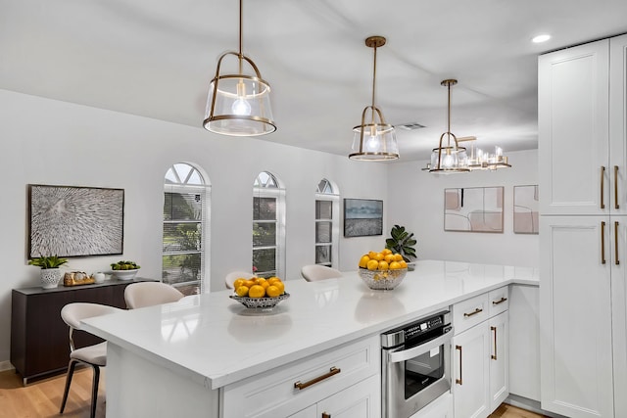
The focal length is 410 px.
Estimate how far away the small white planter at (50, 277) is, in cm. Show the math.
Edge pixels: (40, 276), (61, 276)
True size ~ 18.5 cm
Size in the image = 61 - 40 = 21 px
Distance from the camera = focal length * true size / size in the image = 410 * 18.5 / 21 = 361.2 cm
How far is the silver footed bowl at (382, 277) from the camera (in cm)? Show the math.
Edge pixels: (358, 275), (405, 275)
True size ~ 29.0 cm
Size in the image = 405 - 358 = 47 px
Distance from the camera = focal length * true size / size in the image = 410 * 29.0 / 47 = 253.0 cm
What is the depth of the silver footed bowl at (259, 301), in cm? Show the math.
Edge pixels: (229, 297), (289, 294)
True size ~ 28.7 cm
Size in the image = sqrt((289 - 229)**2 + (297 - 294)**2) = 60 px
Distance from the camera = focal length * true size / size in the image = 410 * 28.7 / 60 = 196.1 cm
